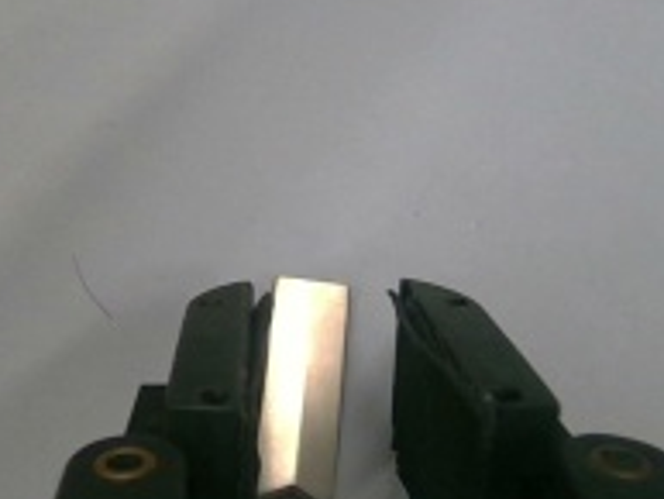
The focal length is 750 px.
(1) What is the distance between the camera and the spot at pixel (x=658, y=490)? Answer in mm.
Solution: 64 mm
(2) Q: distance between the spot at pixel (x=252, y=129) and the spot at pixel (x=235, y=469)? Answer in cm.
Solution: 7.5 cm
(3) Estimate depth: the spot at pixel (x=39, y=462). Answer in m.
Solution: 0.102 m
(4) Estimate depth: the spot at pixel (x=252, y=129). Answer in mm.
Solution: 131 mm
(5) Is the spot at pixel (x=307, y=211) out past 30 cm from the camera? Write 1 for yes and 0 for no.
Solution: 0
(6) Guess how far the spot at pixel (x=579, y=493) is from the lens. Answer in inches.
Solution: 2.5 in
